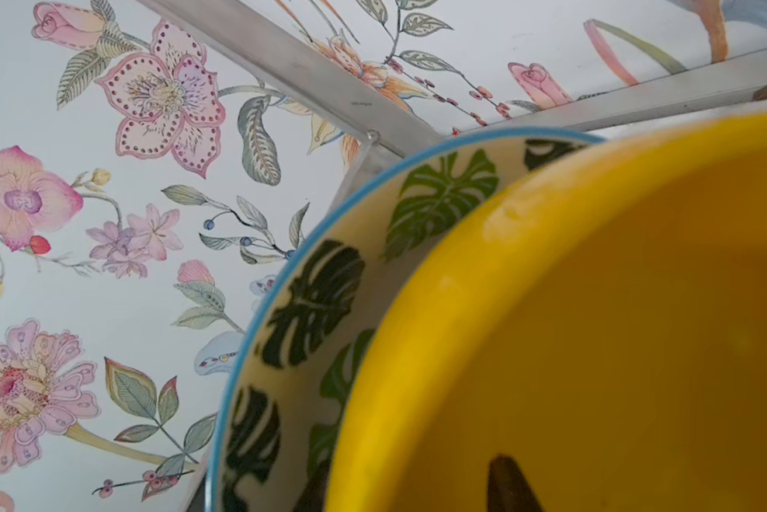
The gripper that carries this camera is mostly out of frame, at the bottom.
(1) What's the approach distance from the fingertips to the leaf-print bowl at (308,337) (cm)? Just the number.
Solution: 1.2
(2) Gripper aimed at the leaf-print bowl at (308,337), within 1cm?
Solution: nope
